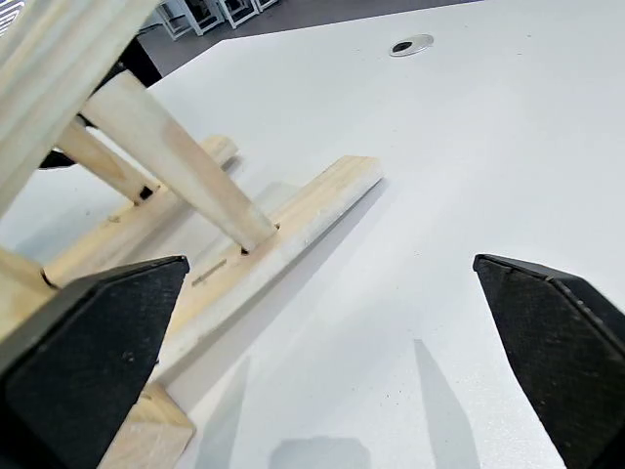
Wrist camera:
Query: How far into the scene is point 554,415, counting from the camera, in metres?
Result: ~0.064 m
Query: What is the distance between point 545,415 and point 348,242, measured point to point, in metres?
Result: ~0.154 m
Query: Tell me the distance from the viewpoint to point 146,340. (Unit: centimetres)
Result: ~7.6 cm
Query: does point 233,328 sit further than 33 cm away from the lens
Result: nope
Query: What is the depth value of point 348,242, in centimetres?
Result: ~21.2 cm
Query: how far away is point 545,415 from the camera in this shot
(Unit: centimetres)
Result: ~6.7 cm
